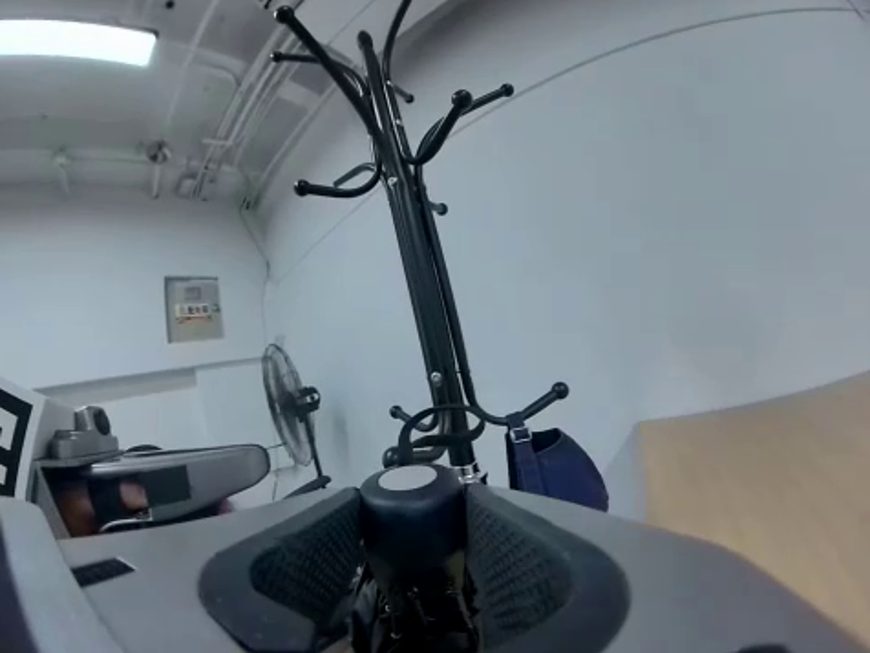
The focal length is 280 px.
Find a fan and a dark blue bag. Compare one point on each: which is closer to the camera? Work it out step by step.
Fan: at (293, 403), depth ≈ 158.7 cm
Dark blue bag: at (556, 471), depth ≈ 28.1 cm
Comparison: 28.1 < 158.7
Answer: dark blue bag
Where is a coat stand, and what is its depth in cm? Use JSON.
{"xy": [424, 282], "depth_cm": 32.4}
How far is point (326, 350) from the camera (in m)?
1.926
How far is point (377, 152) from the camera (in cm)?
32.9
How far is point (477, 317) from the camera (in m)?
1.210
